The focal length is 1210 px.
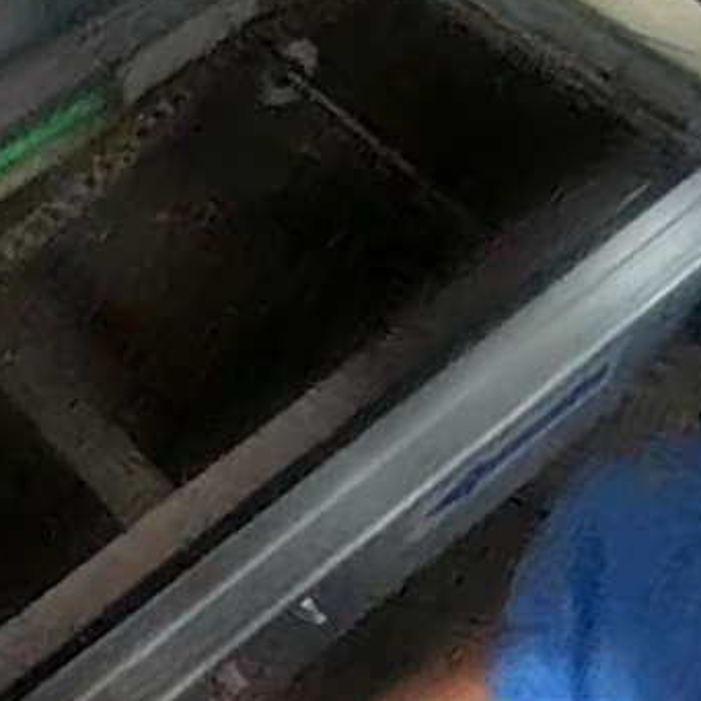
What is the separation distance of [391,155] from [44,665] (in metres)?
0.487

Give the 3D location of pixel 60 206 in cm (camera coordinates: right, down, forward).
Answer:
(-23.8, -11.8, 98.2)

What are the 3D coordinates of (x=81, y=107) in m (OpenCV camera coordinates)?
(-0.209, -0.187, 0.932)

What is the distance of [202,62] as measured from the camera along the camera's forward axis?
0.923 meters

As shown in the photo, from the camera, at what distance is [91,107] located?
92.7 centimetres

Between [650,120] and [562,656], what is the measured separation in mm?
528

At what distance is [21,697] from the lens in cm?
62.9

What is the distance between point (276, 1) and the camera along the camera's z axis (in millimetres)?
911

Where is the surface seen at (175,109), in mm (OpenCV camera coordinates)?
(-138, -187, 953)

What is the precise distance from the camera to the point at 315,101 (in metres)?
0.930

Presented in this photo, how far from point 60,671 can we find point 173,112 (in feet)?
1.574

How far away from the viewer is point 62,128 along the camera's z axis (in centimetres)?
92.6

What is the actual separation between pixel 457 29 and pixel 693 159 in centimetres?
18.0

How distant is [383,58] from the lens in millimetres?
886

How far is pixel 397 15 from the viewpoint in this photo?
858 mm

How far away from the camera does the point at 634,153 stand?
0.863m

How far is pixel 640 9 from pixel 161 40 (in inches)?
14.54
